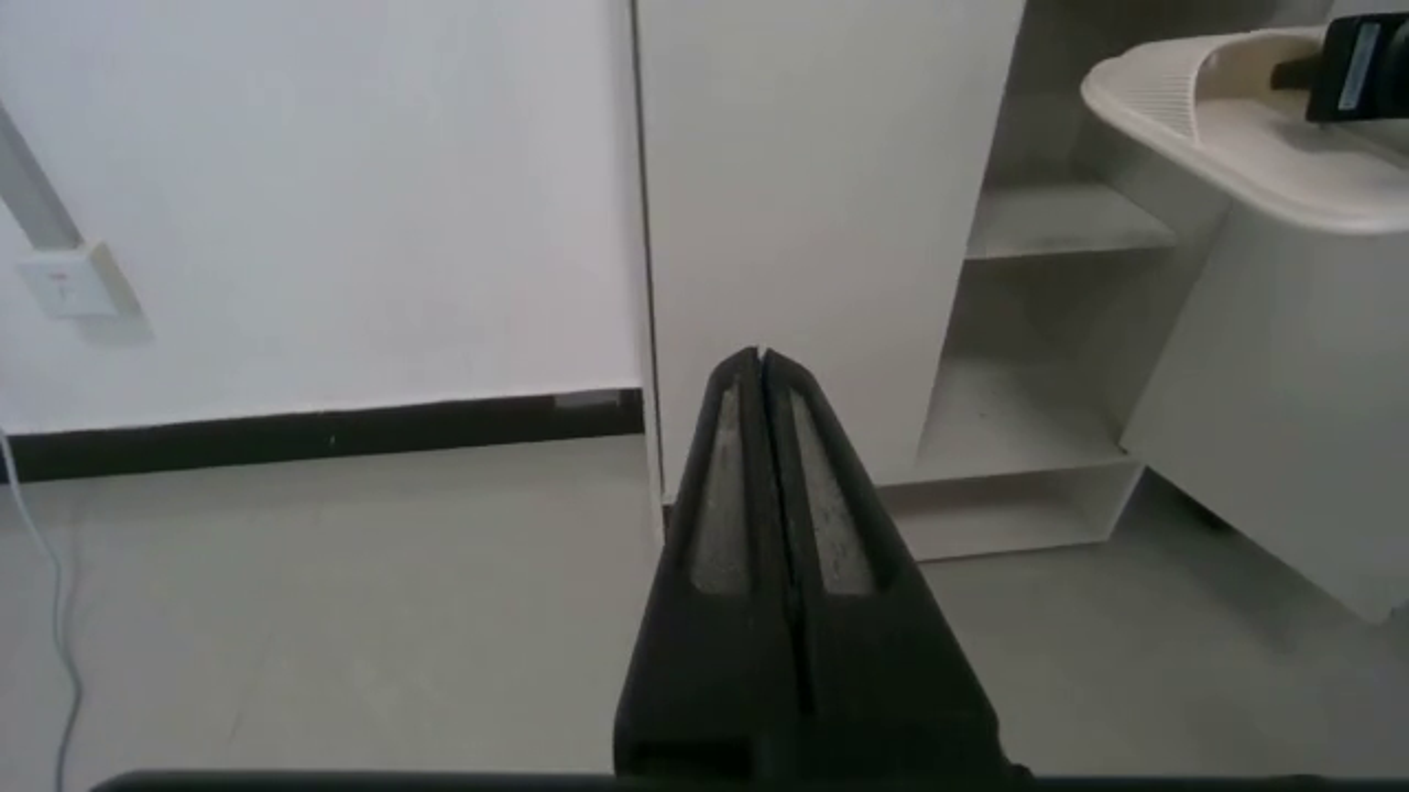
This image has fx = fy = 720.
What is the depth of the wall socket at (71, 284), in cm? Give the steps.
Actual span ≈ 6.5 cm
Edges: (66, 249), (76, 316)
Span in pixels = √((76 - 66)² + (316 - 249)²) = 68 px
Depth = focal length × actual span / span in pixels = 720 × 6.5 / 68 = 68.8 cm
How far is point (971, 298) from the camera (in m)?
0.819
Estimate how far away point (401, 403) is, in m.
0.789
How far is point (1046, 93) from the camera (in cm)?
68.7
